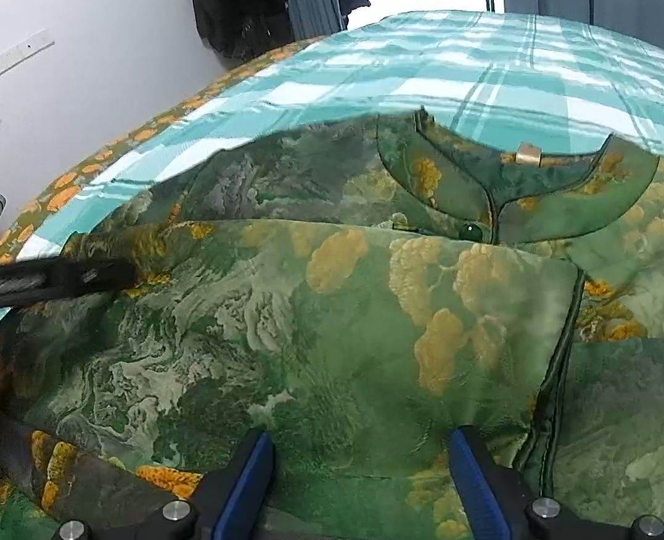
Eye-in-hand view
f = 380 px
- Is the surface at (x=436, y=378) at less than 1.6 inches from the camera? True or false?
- False
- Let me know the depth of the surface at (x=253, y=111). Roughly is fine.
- 15 inches
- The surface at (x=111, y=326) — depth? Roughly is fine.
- 6 inches
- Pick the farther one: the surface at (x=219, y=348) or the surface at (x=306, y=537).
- The surface at (x=219, y=348)
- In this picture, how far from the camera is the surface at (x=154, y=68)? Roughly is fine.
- 67 inches
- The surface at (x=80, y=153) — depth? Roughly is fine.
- 61 inches
